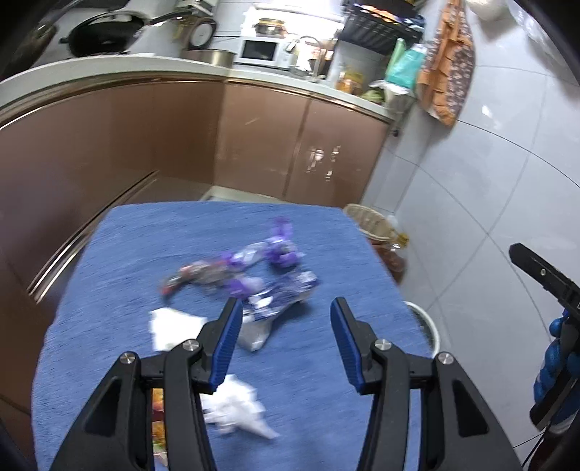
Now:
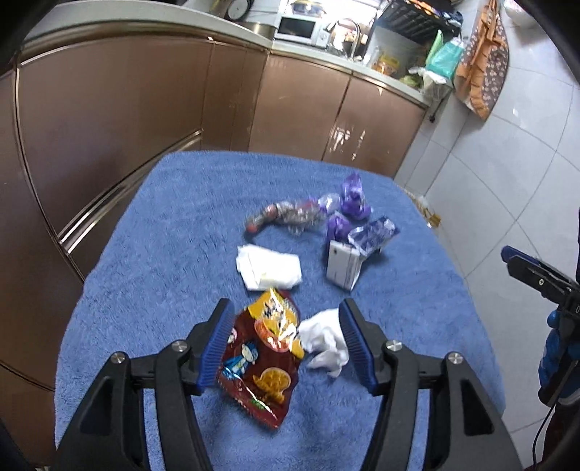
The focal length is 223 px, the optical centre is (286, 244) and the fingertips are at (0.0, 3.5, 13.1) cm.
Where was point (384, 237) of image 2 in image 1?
[297, 293]
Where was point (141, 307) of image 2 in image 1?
[83, 359]
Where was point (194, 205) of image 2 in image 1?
[126, 265]
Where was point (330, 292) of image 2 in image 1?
[236, 353]
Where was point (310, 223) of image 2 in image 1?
[226, 279]
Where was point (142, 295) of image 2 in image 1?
[84, 349]
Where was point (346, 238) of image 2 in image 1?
[248, 301]
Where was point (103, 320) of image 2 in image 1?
[59, 368]
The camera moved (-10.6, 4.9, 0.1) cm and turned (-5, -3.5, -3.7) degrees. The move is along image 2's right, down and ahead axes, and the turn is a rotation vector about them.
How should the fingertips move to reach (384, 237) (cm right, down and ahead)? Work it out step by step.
Same point in image 1: (297, 293)
Lens distortion: too large to triangulate
Depth by eye ≈ 28.6 cm
Right of the camera ≈ 13.5 cm
Down from the camera ≈ -0.9 cm
Offset = (right, down, depth) - fingertips = (13.5, -0.9, 28.6) - (0.0, 3.5, 13.1) = (13.5, -4.4, 15.5) cm
Would closing now pinch that exact spot? no
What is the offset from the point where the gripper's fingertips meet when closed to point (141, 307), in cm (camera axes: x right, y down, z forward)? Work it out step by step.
Same point in image 1: (83, 359)
Lens distortion: too large to triangulate
Depth by eye ≈ 18.5 cm
Right of the camera ≈ -14.7 cm
Down from the camera ≈ 6.4 cm
Offset = (right, down, depth) - fingertips = (-14.7, 6.4, 18.5) - (0.0, 3.5, 13.1) = (-14.7, 2.9, 5.4) cm
Would closing now pinch that exact spot? no
